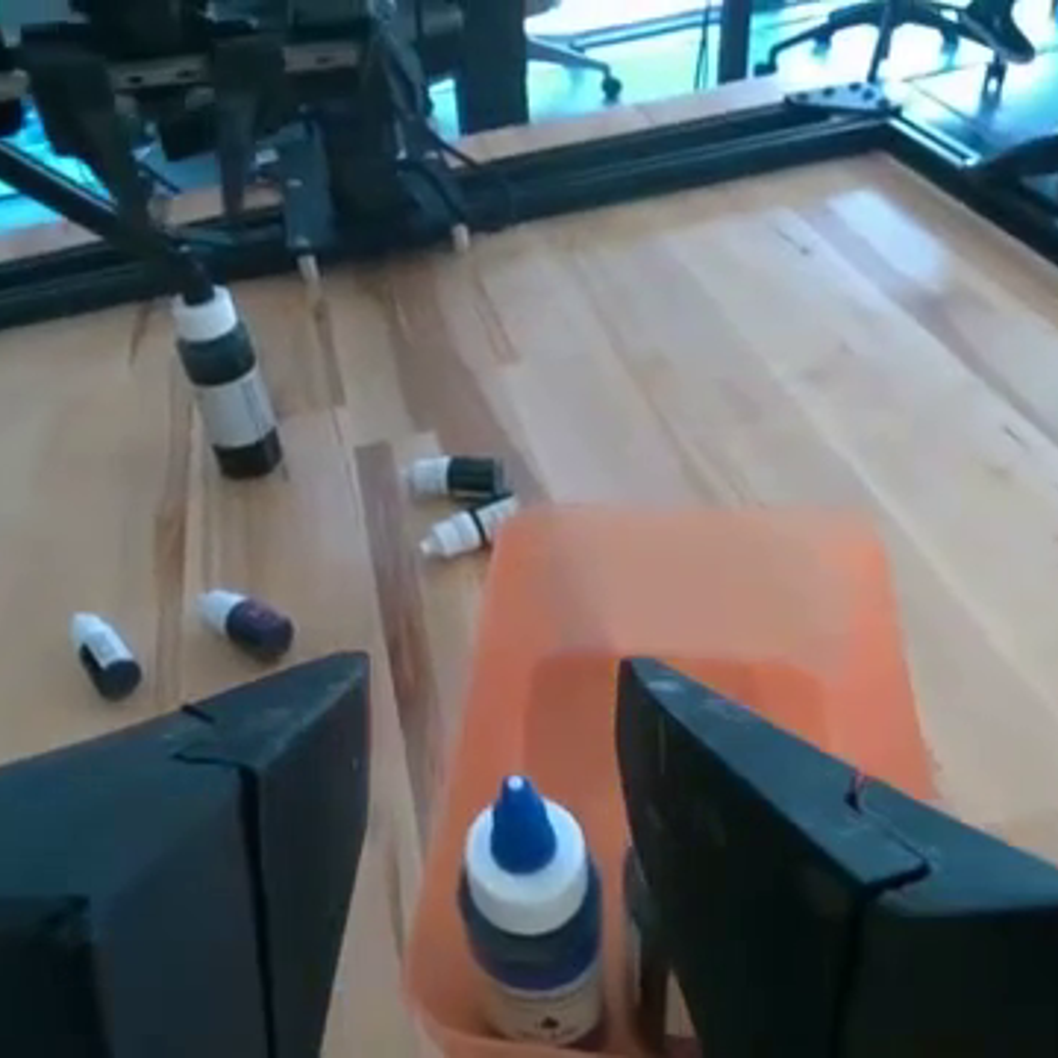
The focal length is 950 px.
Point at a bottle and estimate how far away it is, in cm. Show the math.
Location: (530, 880)
Opposite edges: (462, 913), (601, 909)
Size in the image = √((601 - 462)² + (913 - 909)²) = 139 px
Physical size ≈ 3.1 cm
Distance = focal length · physical size / size in the image = 950 · 3.1 / 139 = 21.2 cm
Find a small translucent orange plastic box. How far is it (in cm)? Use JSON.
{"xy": [733, 592], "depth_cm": 33.2}
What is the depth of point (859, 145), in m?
0.658
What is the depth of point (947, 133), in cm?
62.4
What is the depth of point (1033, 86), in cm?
264.1
